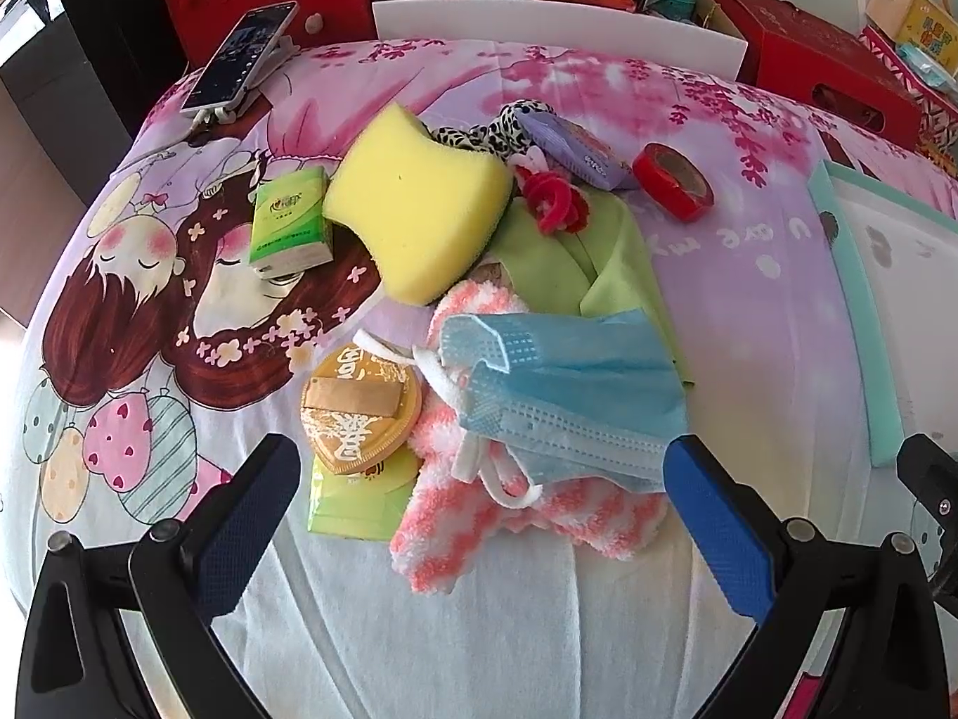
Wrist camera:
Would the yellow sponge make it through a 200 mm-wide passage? yes
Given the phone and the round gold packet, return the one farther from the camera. the phone
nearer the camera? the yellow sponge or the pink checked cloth the pink checked cloth
